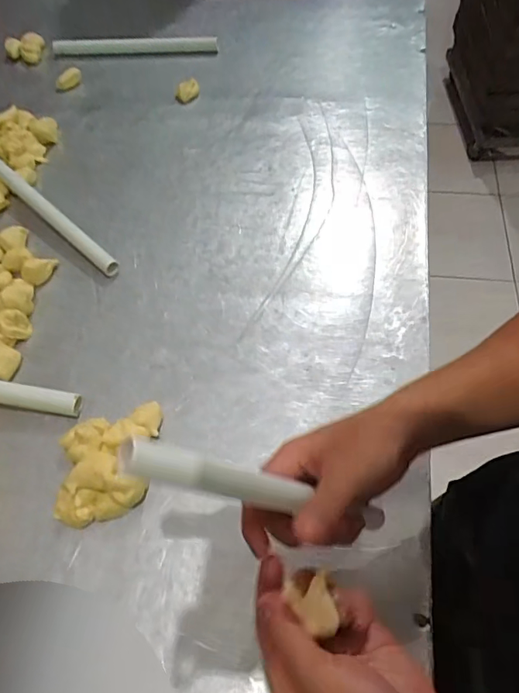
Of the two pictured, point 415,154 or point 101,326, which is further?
point 415,154

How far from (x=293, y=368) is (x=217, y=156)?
341 mm

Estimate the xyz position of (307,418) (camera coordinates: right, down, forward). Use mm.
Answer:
(46, 70, 470)

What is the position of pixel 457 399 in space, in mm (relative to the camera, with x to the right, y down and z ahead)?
(137, 37, 335)

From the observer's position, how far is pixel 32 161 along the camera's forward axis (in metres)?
0.670

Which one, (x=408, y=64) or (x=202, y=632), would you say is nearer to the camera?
(x=202, y=632)

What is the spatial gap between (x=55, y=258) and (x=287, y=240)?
0.926 feet

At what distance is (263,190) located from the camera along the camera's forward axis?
25.03 inches

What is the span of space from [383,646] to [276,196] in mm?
509

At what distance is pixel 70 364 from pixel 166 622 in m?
0.269

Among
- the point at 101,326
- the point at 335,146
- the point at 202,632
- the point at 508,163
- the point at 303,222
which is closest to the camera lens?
the point at 202,632

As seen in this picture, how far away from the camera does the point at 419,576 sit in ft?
1.323

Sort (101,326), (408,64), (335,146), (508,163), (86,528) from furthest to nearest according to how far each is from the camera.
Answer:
(508,163) → (408,64) → (335,146) → (101,326) → (86,528)

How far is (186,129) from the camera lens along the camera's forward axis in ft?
2.236

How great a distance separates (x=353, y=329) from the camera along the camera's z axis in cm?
51.7

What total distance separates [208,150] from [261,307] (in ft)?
0.894

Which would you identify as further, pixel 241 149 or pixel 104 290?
pixel 241 149

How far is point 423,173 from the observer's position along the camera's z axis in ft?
2.058

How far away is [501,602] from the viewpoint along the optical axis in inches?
12.34

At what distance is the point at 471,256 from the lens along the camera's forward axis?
1598 mm

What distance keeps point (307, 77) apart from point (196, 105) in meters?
0.187

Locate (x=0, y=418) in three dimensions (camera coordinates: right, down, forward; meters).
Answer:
(-0.261, 0.072, 0.486)

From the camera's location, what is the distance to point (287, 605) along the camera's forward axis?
28.7 cm
